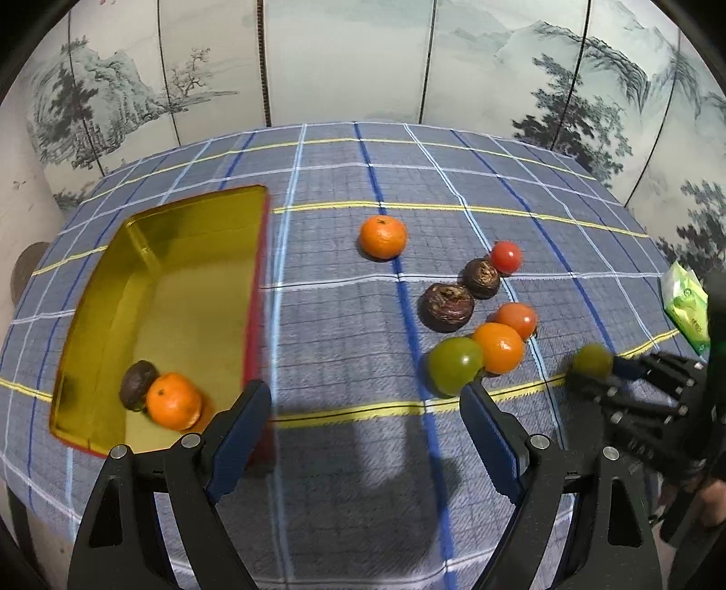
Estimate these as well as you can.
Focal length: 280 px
Imagine wiping the image blank with a sideways stroke beginning at the left border. Does the red-orange tomato at (517,319) vanish ahead of the centre point?
Options: no | yes
no

If a robot sorting these two by position mixed up its rule and ordered them right-to-left instead of left-to-right, which comes first, the mandarin at (382,236) or the red-orange tomato at (517,319)?
Options: the red-orange tomato | the mandarin
the red-orange tomato

Taking the top-left corner as the origin, which would have the minimum y pixel coordinate, the green tomato at (454,366) or the mandarin at (382,236)?
Options: the green tomato | the mandarin
the mandarin

Were the mandarin at (382,236) swapped with the red tomato at (506,257), would the mandarin at (382,236) move toward the right side of the frame?
Options: yes | no
yes

Along the image's horizontal, which way should someone push the red tomato at (506,257) to move it toward the dark brown fruit at (136,384), left or right?
Options: right | left
left

